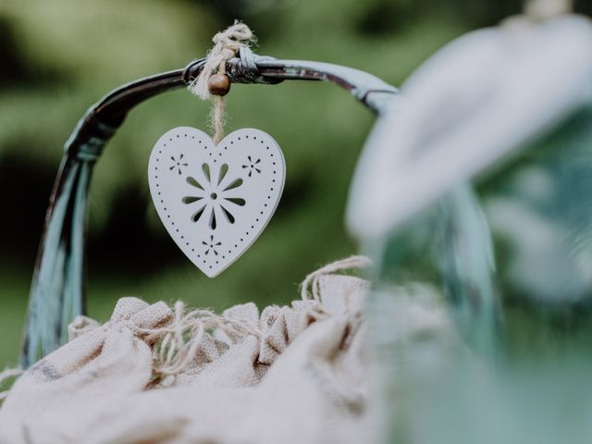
gripper aperture needed for the white heart ornament? Answer in mm.
Approximately 69 mm.

From the camera, how far is the white heart ornament? Answer in mm.
Approximately 573 mm.

Measure the knotted twine seen at (218, 67) for me, longest side. Answer in mm.
Approximately 62 mm.

In the actual world, the curved dark metal bar seen at (88, 148) is how far from the knotted twine seen at (218, 67)? Answer in mm.
Approximately 95 mm.

